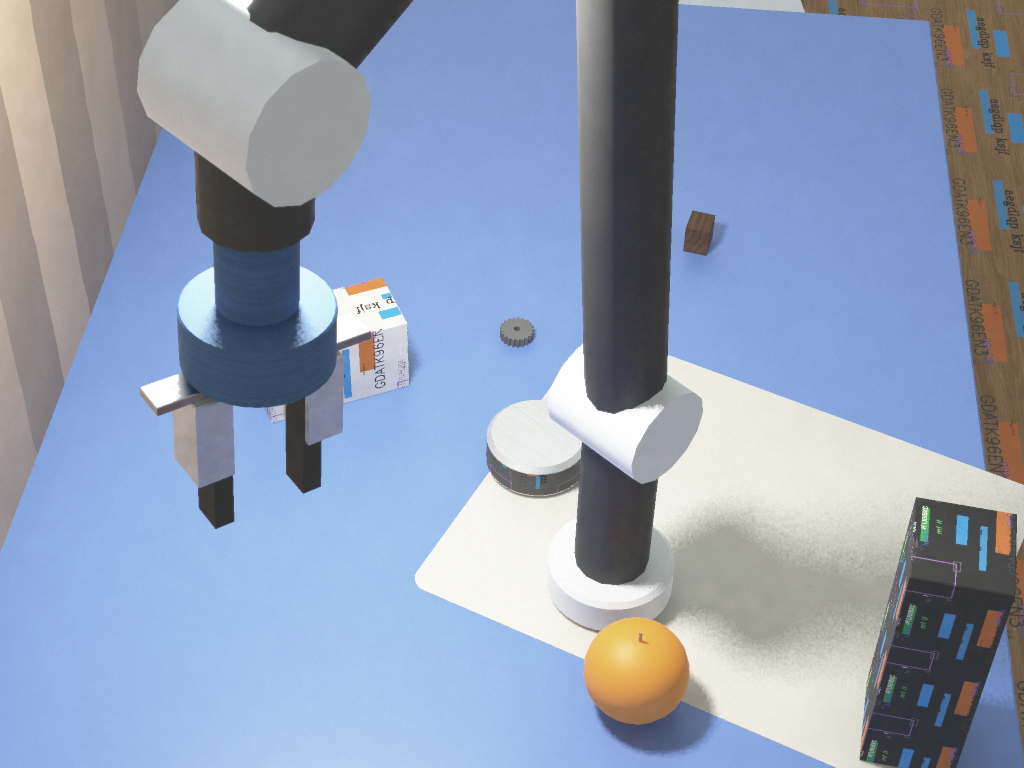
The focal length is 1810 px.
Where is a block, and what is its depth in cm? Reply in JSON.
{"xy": [699, 233], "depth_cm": 170.0}
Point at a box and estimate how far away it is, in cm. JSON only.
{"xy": [939, 634], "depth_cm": 120.4}
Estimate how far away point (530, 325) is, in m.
1.630
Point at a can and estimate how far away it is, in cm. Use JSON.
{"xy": [532, 450], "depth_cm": 148.5}
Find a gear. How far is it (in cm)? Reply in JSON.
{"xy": [517, 332], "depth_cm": 162.3}
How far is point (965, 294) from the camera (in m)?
2.842
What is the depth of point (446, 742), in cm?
132.4
